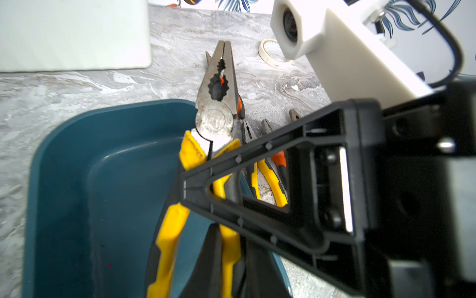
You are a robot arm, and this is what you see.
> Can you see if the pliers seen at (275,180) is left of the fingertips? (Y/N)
N
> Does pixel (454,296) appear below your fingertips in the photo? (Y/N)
Y
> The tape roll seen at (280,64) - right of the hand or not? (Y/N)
Y
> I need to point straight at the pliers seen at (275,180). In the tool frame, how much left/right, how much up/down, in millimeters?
right 59 millimeters and down 69 millimeters
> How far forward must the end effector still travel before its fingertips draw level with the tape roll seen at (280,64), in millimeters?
385 millimeters
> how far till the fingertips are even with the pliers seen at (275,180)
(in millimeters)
127 millimeters
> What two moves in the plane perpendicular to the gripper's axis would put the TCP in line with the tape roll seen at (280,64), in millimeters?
right 114 millimeters and up 57 millimeters
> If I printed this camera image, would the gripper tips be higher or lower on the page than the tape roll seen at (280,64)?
lower
